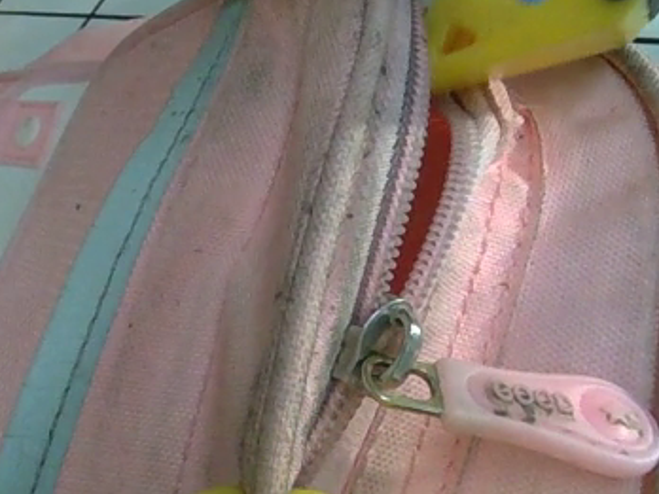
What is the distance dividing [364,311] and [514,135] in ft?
0.157

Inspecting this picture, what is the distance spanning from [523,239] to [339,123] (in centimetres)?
3.8

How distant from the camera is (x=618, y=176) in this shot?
4.93 inches

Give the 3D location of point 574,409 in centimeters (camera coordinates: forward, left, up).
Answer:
(10.0, -3.1, -2.1)

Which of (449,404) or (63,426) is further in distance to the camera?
(63,426)

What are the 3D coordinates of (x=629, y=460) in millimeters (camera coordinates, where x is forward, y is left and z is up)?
(97, -37, -27)

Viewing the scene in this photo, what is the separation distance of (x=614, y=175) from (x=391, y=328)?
51 mm

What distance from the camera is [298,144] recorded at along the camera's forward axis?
11.5 centimetres

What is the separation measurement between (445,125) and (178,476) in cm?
6.7

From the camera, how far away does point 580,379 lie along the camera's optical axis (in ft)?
0.342

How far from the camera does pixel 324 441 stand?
0.097 m

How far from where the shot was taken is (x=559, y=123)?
13.3 cm

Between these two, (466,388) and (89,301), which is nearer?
(466,388)

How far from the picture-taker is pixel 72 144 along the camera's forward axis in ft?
0.658

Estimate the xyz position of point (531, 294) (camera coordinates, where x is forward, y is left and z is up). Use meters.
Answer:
(0.118, -0.030, -0.007)

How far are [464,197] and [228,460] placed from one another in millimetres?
51

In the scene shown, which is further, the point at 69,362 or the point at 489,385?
the point at 69,362

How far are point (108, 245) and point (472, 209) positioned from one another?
0.221ft

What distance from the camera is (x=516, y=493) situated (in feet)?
0.328

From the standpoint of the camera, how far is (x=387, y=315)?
0.323 ft

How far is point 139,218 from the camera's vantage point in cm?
13.5
